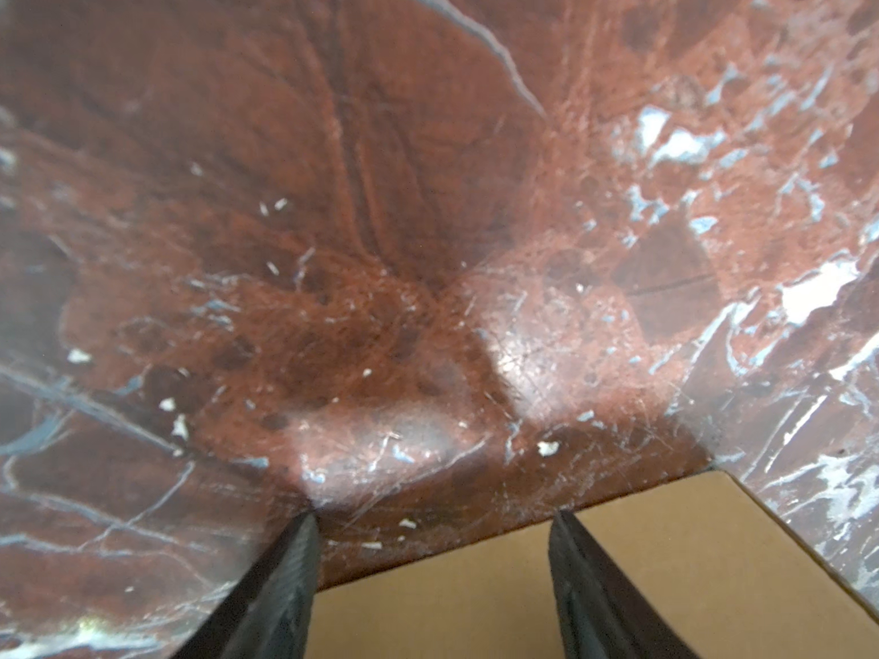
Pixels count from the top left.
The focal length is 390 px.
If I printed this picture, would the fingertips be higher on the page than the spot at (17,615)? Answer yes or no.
Yes.

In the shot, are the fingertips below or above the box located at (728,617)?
Above.

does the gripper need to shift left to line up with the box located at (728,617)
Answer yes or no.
No.

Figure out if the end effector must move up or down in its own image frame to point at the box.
Down.

